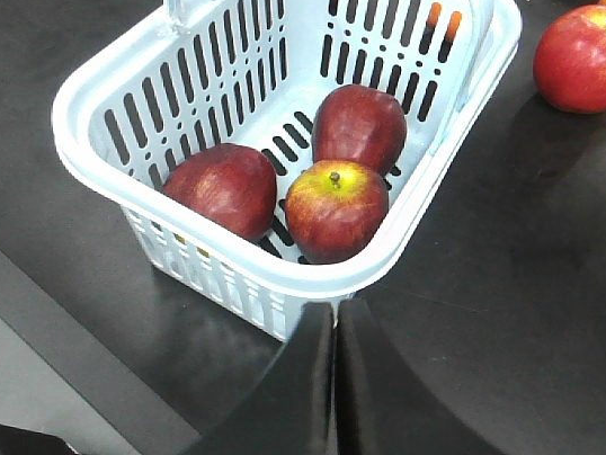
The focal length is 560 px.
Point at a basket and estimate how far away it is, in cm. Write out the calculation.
Location: (122, 53)
Opposite edges: (150, 14), (438, 186)
Span in the image = sqrt((438 - 150)**2 + (186 - 14)**2) = 335 px
Actual span ~ 19.8 cm
Depth = focal length * actual span / span in the image = 560 * 19.8 / 335 = 33.1 cm
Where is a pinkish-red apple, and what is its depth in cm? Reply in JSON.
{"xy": [589, 58], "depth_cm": 49.2}
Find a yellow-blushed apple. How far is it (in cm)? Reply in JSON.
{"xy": [337, 208], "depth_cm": 36.1}
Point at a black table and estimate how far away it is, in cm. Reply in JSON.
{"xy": [514, 277], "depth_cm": 44.6}
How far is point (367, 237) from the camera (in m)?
0.366
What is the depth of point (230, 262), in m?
0.264
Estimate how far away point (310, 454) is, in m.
0.065
